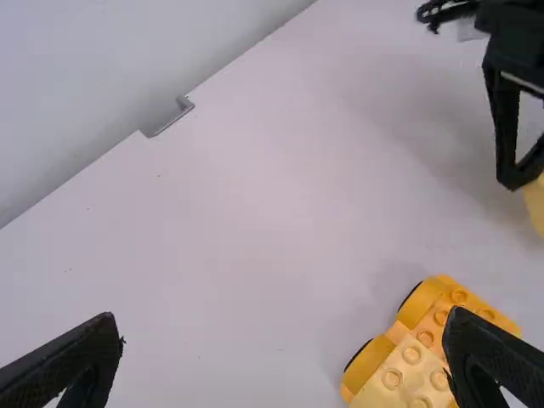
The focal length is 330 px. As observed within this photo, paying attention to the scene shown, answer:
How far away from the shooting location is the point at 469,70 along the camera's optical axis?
32.2 centimetres

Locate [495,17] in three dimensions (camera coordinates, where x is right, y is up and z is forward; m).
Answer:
(0.103, 0.090, 0.156)

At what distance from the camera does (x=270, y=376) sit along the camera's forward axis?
0.21 meters

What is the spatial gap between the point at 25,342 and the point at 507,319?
0.34 m

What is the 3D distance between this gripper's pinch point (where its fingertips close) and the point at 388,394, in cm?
10.0

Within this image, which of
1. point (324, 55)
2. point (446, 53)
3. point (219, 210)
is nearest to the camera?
point (219, 210)

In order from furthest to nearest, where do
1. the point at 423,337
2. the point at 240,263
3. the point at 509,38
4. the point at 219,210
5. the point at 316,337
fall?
the point at 219,210 → the point at 240,263 → the point at 316,337 → the point at 423,337 → the point at 509,38

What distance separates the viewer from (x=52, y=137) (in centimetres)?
35.2

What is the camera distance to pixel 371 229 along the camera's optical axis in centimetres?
25.1

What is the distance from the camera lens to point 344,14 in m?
0.42

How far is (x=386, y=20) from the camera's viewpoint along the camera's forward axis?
398mm

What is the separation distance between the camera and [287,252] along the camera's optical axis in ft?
0.84

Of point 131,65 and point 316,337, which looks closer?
point 316,337

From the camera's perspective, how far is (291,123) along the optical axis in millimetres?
334

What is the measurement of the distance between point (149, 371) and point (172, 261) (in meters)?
0.08

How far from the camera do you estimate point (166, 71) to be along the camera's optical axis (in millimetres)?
395

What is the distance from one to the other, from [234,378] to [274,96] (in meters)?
0.28

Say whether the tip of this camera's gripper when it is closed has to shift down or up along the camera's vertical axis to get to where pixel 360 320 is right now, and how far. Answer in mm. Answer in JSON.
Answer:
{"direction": "down", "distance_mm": 39}

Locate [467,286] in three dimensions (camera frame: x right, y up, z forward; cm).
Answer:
(12.2, -5.2, 21.4)

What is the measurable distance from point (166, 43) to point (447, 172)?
329mm

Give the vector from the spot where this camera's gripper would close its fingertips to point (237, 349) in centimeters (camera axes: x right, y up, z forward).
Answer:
(-2.9, -6.1, 12.8)

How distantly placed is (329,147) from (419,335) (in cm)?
17.9

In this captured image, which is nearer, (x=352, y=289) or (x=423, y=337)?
(x=423, y=337)

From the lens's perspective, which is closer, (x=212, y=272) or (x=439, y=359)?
(x=439, y=359)

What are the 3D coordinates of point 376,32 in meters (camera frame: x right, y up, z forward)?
(0.114, 0.206, 0.389)

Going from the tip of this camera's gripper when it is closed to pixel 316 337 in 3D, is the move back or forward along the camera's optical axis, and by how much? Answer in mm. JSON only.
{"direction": "forward", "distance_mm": 121}

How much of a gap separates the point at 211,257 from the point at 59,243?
16.0 centimetres
